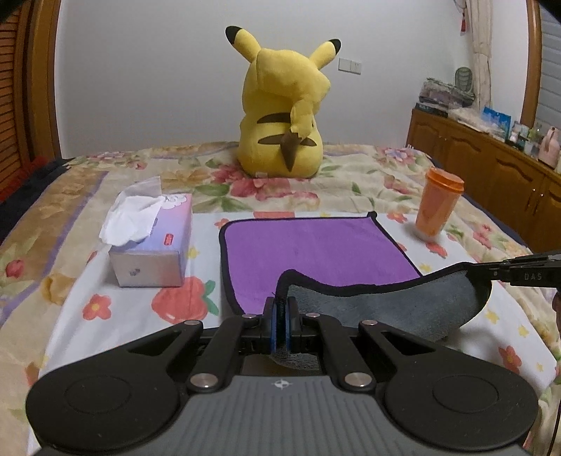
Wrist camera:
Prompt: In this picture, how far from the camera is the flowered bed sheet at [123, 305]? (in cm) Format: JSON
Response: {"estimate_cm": 26.1}

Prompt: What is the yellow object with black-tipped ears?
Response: a Pikachu plush toy

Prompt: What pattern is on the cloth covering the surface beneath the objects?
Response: a floral pattern

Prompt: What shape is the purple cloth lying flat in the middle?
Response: rectangular

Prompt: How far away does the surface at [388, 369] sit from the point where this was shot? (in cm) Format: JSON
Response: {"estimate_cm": 6.6}

